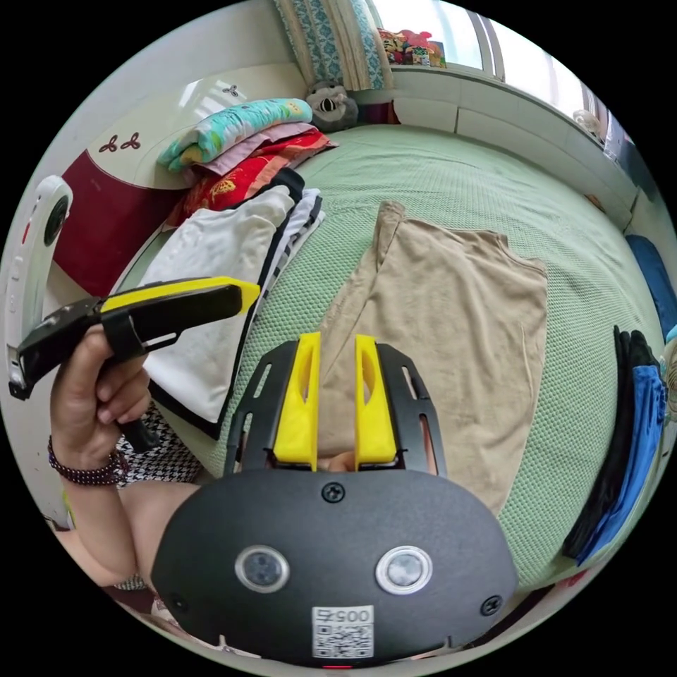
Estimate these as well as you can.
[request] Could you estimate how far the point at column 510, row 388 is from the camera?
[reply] 20.5 cm.
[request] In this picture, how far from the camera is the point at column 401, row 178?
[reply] 44.7 cm.
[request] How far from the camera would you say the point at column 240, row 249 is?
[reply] 25.2 cm.
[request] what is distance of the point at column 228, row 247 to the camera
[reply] 27.9 cm.
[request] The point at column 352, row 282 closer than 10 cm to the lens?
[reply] Nope.
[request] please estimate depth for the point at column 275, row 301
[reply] 33.2 cm.
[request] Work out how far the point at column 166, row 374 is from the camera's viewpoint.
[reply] 25.4 cm.
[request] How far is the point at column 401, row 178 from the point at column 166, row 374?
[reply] 74.3 cm.
